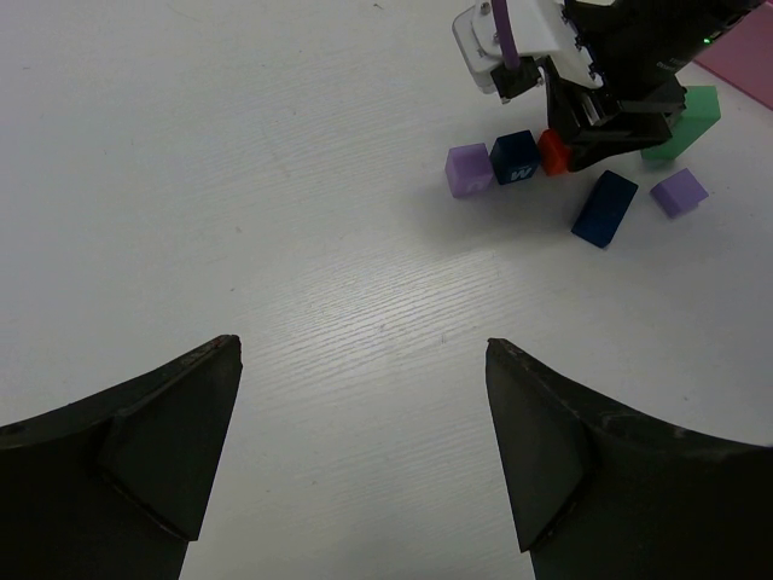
the blue brick est. width: 3.1 centimeters
the blue brick tip-to-tip length: 6.2 centimeters
lens-to-pink tray distance: 39.9 centimeters
